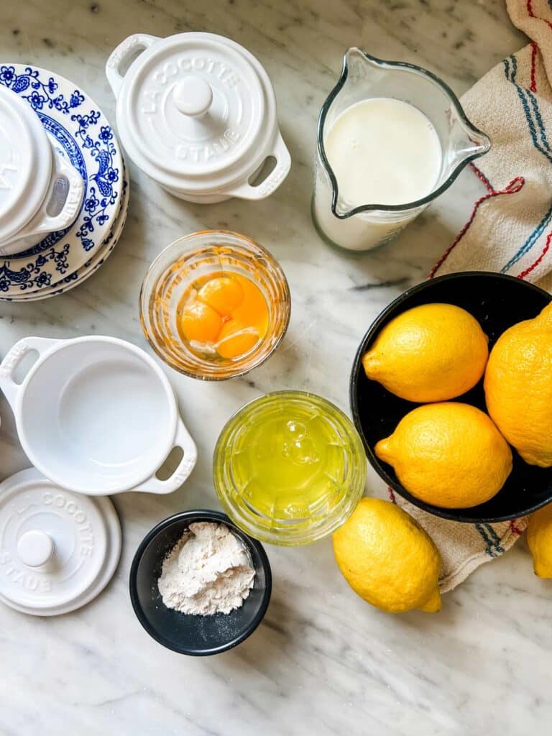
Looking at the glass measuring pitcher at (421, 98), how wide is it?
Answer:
11.6 cm.
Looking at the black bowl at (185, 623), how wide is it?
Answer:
8.9 cm.
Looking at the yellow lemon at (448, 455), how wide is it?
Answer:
6.0 cm.
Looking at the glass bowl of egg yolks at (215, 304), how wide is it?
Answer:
9.2 cm.
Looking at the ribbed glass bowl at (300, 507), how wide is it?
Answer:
9.4 cm.
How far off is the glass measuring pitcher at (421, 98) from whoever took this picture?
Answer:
57.7 cm.
